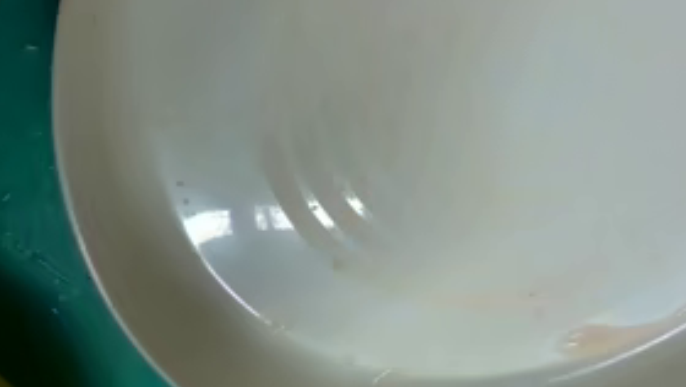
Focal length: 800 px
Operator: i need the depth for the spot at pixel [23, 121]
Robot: 14.7 cm
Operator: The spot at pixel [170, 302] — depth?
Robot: 15.9 cm
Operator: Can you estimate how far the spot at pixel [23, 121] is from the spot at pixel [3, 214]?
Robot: 2.2 cm
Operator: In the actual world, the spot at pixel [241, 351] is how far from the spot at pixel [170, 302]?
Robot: 2.3 cm
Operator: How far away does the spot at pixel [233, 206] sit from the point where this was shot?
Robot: 16.0 cm
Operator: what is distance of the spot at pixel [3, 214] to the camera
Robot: 15.5 cm
